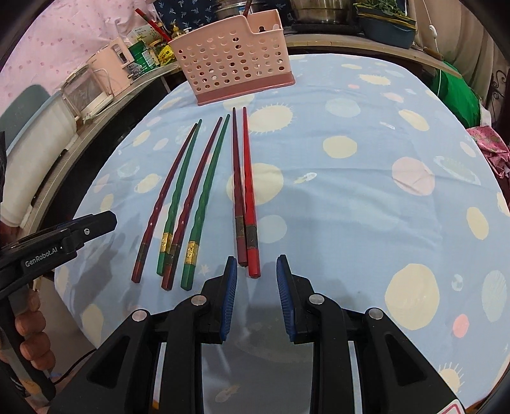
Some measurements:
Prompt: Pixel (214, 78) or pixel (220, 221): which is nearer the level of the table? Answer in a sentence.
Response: It's pixel (220, 221).

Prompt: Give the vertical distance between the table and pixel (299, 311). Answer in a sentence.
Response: It's 1.8 inches up.

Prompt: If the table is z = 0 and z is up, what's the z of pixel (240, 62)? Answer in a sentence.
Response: It's 2.3 inches up.

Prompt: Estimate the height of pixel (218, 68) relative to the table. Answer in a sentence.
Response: Its height is 2.3 inches.

